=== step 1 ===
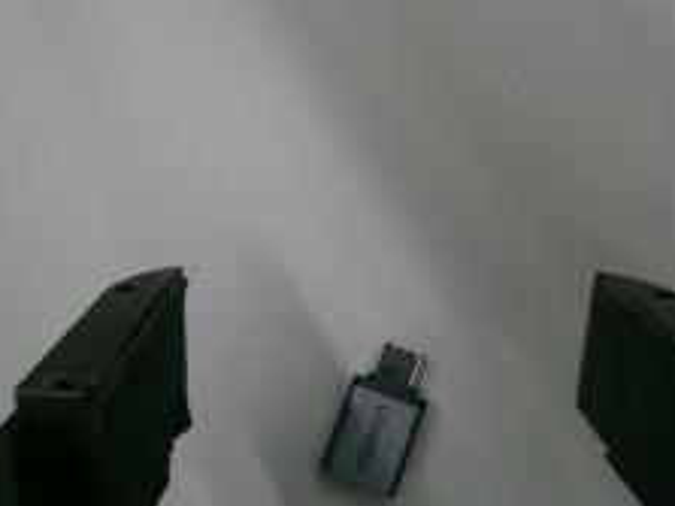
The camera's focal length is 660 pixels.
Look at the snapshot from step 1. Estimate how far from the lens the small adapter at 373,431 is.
It's 11.8 cm away.
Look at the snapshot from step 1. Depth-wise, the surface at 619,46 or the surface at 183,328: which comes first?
Looks like the surface at 183,328.
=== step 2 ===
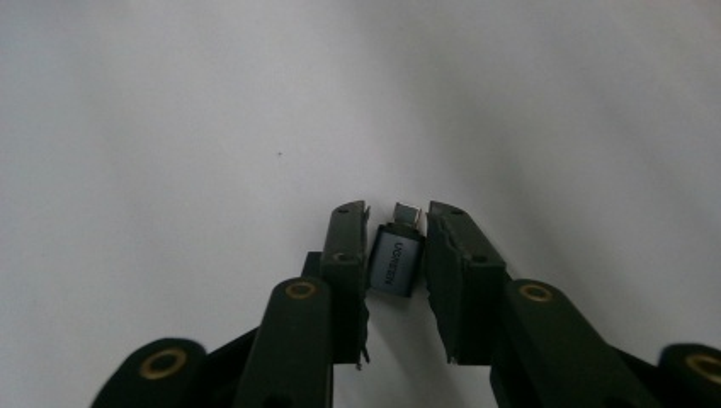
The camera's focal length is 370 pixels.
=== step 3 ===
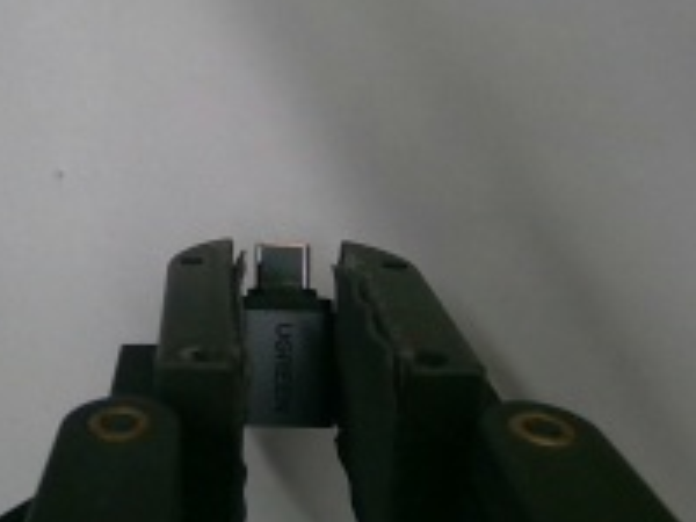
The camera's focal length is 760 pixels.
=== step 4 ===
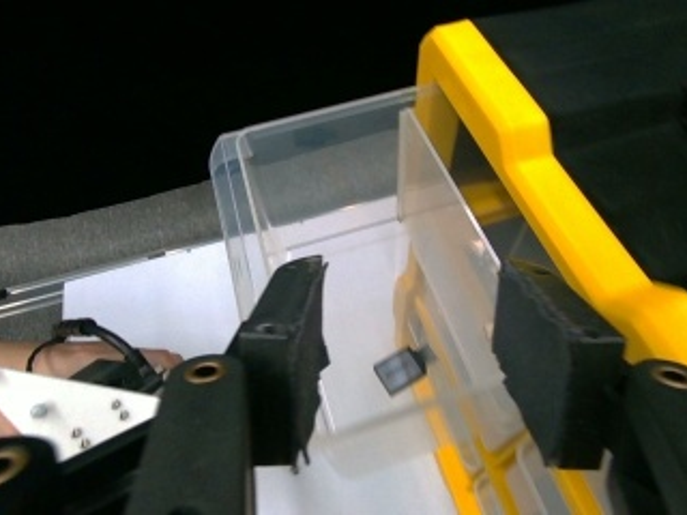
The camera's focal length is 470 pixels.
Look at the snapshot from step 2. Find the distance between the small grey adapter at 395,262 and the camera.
Close to 10.2 cm.
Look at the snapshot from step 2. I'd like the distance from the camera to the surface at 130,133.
The surface at 130,133 sits about 12.6 cm away.
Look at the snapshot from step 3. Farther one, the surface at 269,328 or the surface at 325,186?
The surface at 325,186 is the farther one.
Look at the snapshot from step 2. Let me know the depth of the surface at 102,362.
That's 10.9 cm.
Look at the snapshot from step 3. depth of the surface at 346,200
Roughly 13.4 cm from the viewpoint.
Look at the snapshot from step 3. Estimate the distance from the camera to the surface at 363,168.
That's 13.5 cm.
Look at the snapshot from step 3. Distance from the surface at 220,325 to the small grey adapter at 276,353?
I'd say 1.2 cm.
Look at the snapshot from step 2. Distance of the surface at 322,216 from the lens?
The camera is 11.7 cm from the surface at 322,216.
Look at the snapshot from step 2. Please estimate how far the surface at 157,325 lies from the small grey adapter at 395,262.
I'd say 7.4 cm.
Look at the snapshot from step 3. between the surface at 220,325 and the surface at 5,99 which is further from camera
The surface at 5,99, it's more distant.
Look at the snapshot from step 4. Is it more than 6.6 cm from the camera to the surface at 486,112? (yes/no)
yes
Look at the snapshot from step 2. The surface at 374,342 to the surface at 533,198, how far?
About 6.6 cm, straight-line.
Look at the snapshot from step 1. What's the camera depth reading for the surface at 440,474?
12.2 cm or so.
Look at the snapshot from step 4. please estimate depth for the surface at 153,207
It's 122.8 cm away.
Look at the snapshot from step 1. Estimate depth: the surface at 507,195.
The surface at 507,195 sits about 14.0 cm away.
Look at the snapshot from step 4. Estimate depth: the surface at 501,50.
I'd estimate 16.1 cm.
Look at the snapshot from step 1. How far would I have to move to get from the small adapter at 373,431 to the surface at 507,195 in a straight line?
Somewhere around 5.8 cm.
